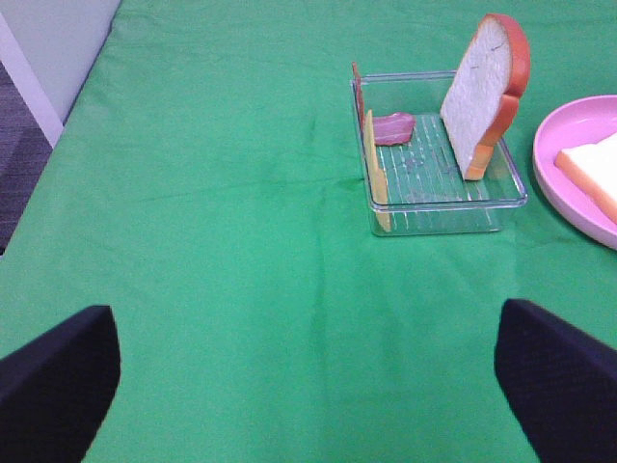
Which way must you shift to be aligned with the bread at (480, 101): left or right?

Confirmed: right.

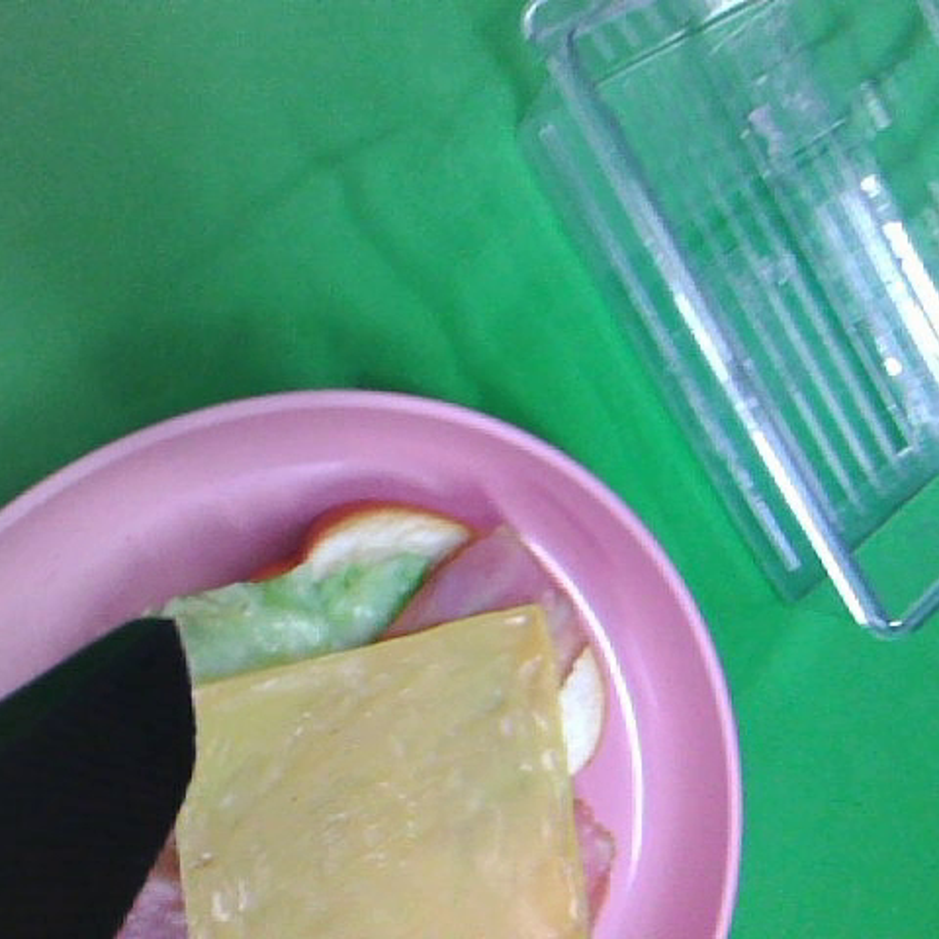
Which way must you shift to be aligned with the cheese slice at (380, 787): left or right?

Confirmed: left.

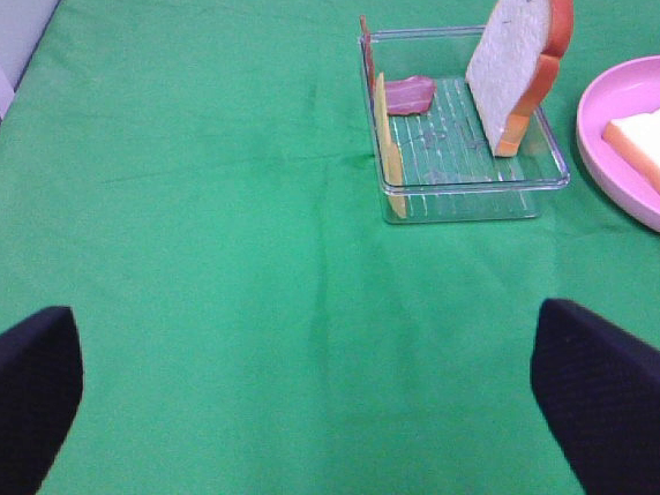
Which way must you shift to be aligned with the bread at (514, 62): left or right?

Confirmed: right.

